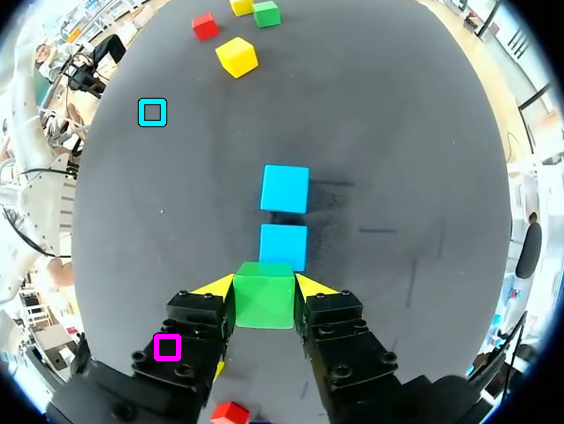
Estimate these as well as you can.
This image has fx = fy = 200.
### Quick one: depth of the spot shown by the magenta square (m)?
0.048 m

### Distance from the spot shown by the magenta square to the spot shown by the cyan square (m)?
0.238 m

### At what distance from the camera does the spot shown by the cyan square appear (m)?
0.175 m

